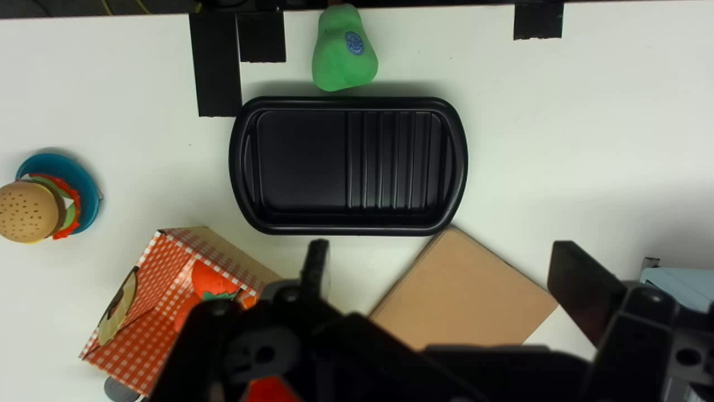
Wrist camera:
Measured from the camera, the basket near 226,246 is 47.3 centimetres away.
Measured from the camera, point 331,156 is 46.7 centimetres away.
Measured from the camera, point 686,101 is 44.1 centimetres away.
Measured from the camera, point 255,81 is 44.7 centimetres away.
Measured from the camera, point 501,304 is 50.8 centimetres away.
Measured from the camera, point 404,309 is 50.9 centimetres away.
